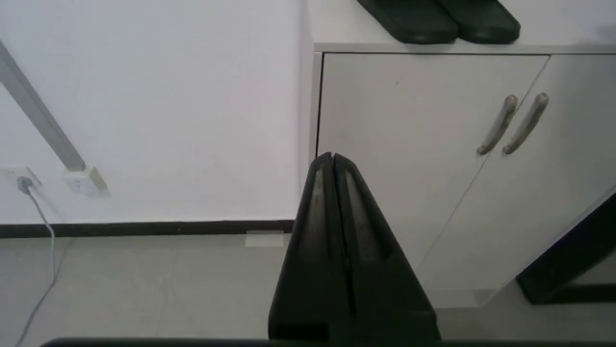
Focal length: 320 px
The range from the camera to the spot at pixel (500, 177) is 444 millimeters.
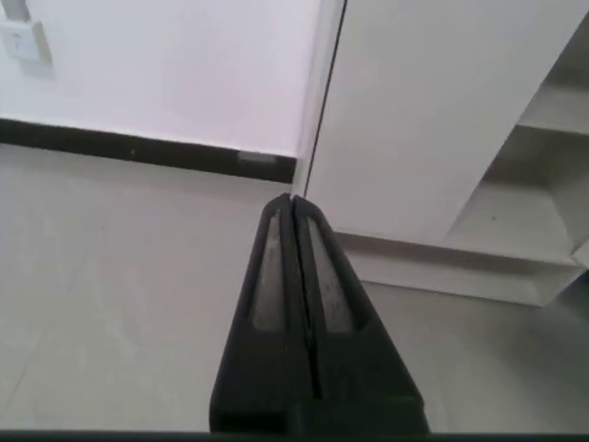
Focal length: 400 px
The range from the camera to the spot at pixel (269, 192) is 851 millimeters.
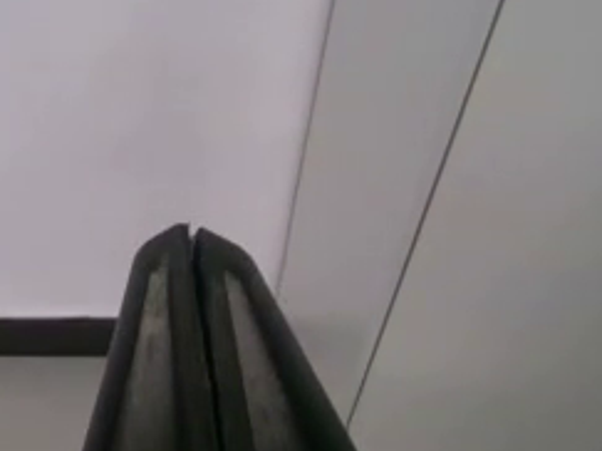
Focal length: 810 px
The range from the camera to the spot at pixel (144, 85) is 702 millimeters.
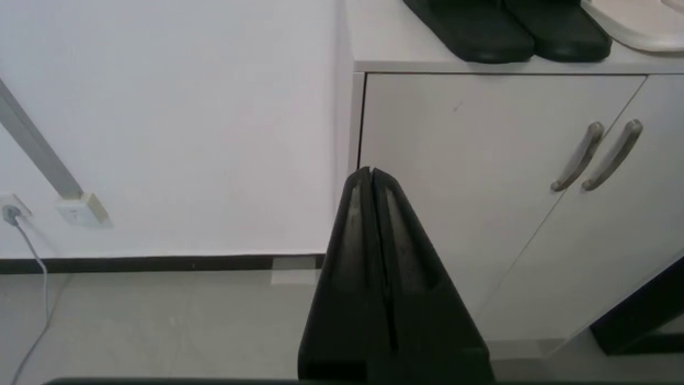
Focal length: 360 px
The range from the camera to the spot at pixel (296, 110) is 592 millimeters.
